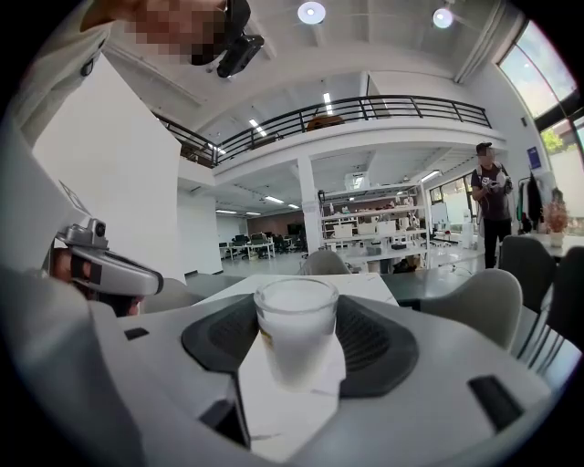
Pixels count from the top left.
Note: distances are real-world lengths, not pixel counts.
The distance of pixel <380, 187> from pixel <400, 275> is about 161 cm.
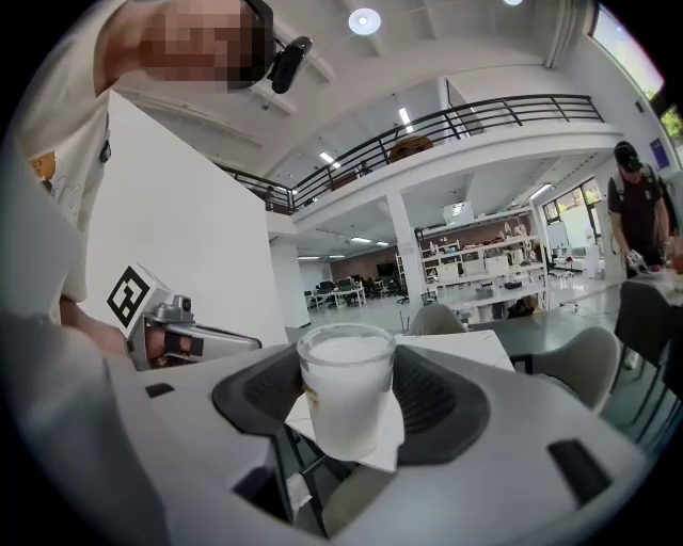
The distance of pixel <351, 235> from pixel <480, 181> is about 403 cm.
